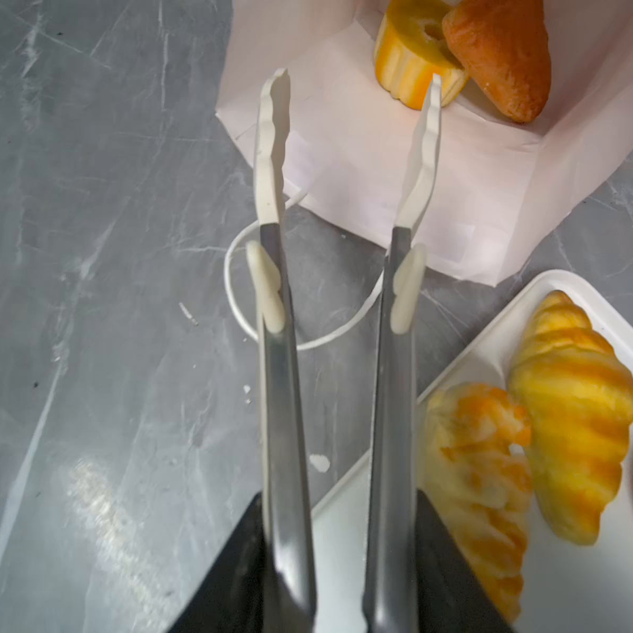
Is the gripper's right side, from the camera's view, the side facing the croissant at [569, 381]? -> yes
When handing tools across in bottom-to-top image order, which of the croissant at [569, 381] or the orange-brown pastry at [495, 31] passes over last? -> the orange-brown pastry
Rotating the image by a half turn, which half holds the white tray at [601, 587], right or left? -> left
